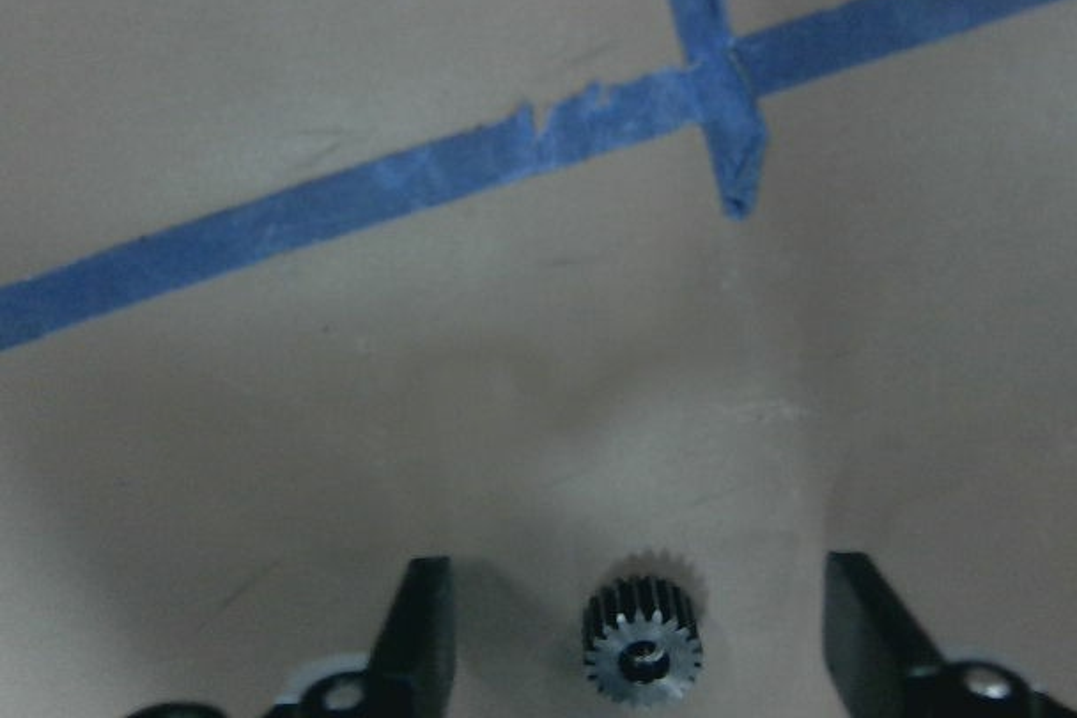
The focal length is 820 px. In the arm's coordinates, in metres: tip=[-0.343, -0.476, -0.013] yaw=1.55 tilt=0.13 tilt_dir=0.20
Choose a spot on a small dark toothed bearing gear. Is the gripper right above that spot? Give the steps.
Small dark toothed bearing gear: at (640, 624)
Going straight down, the gripper lands at: (635, 590)
Error right in the image ≈ 0.000 m
Error up in the image ≈ 0.000 m
Image right, in the arm's axes = (cos(yaw), sin(yaw)) = (cos(1.55), sin(1.55)) = (0.021, 1.000)
Image up, in the arm's axes = (-sin(yaw), cos(yaw)) = (-1.000, 0.021)
Move = error right · image right + error up · image up = 0.000 · (0.021, 1.000) + 0.000 · (-1.000, 0.021) = (0.000, 0.000) m
Target = tip + move = (-0.343, -0.476) + (0.000, 0.000) = (-0.343, -0.476) m
Length of the move = √(0.000² + 0.000²) = 0.000 m
Lined up (within 0.02 m)? 0.000 < 0.02, so yes
